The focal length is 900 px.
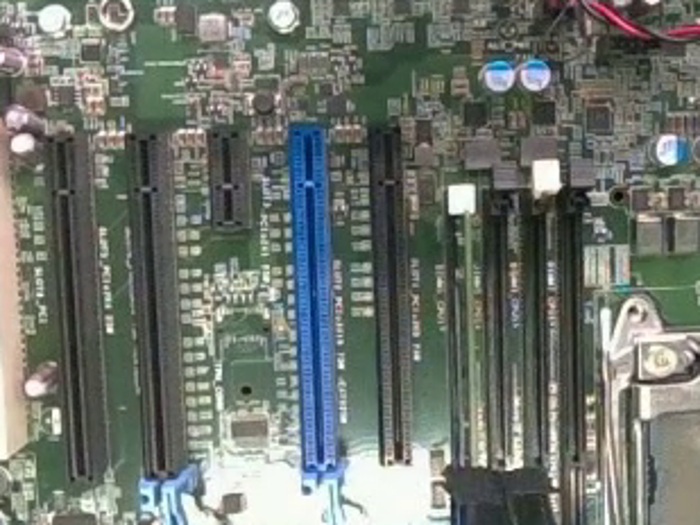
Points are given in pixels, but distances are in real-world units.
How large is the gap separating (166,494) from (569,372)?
0.111m

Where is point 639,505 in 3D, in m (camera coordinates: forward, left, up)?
(0.244, -0.081, -0.068)

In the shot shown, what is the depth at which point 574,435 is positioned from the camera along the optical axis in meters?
0.244

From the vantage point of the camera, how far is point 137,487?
0.824 ft

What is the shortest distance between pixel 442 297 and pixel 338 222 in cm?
3.5

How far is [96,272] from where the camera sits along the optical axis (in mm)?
245

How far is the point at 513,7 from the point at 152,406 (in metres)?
0.141

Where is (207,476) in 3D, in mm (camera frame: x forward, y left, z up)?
(250, 38, -58)

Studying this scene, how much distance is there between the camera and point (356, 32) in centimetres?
23.7

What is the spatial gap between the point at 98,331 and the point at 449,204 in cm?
10.0

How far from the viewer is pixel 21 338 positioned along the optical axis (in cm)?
24.6

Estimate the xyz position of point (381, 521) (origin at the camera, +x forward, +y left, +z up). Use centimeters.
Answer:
(24.9, -0.9, -7.2)

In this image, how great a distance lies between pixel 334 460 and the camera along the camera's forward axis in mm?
239

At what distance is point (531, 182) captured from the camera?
0.225 m

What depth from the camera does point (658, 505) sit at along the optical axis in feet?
0.799

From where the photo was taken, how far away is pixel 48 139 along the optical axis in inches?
9.26

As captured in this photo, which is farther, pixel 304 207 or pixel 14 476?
pixel 14 476

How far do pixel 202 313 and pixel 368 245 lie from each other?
0.048 meters

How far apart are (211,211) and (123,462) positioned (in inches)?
2.88
